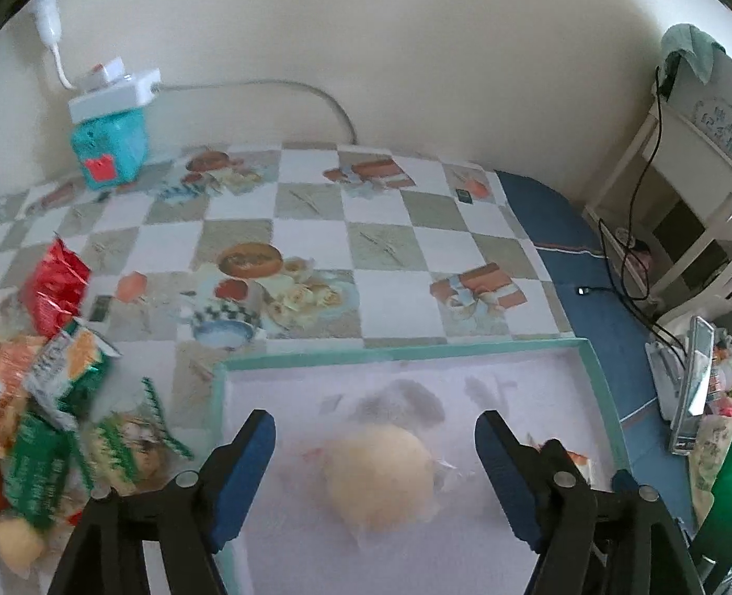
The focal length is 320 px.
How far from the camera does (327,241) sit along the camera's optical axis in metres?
0.273

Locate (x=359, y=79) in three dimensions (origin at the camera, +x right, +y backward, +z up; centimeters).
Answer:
(-0.8, -31.7, 26.0)

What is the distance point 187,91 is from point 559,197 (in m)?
0.571

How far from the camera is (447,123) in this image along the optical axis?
380 mm

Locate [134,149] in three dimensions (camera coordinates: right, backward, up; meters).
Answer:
(-0.264, -0.269, 0.178)

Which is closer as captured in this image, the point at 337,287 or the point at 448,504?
the point at 448,504

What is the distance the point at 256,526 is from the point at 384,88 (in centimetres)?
43.5

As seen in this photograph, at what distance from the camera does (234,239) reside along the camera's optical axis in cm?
25.6

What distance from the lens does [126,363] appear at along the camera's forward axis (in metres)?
0.174

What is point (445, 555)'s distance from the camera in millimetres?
142

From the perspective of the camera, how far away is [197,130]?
0.321m

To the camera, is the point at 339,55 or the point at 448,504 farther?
the point at 339,55

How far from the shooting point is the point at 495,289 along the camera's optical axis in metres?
0.281

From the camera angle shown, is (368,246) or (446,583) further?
(368,246)

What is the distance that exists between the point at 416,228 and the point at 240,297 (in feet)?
0.582

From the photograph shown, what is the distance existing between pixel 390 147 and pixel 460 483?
395 millimetres

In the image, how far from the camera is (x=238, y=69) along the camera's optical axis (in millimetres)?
274

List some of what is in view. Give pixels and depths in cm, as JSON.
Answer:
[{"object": "checked tablecloth", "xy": [322, 217], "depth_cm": 29.0}, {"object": "pale round bun", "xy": [378, 477], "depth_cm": 12.8}, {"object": "teal-rimmed tray", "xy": [401, 352], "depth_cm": 19.4}]
